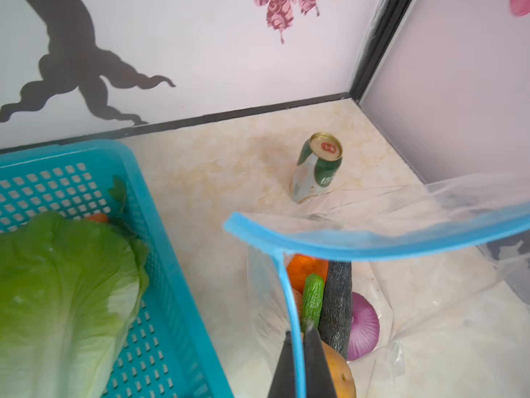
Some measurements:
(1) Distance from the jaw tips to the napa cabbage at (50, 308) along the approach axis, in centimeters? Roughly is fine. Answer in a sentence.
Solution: Looking down the gripper's axis, the fingertips are behind the napa cabbage at (50, 308) by 9 cm.
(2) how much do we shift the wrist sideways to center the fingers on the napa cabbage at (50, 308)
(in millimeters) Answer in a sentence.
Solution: The sideways correction needed to align the end effector with the napa cabbage at (50, 308) is 209 mm left.
